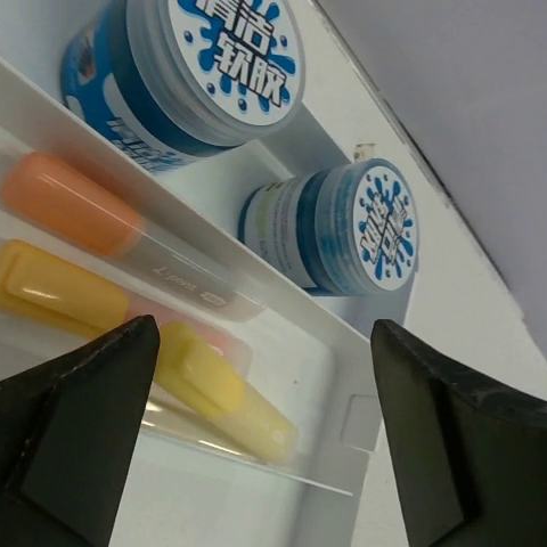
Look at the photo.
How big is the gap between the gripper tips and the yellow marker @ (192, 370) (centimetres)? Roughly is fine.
approximately 4cm
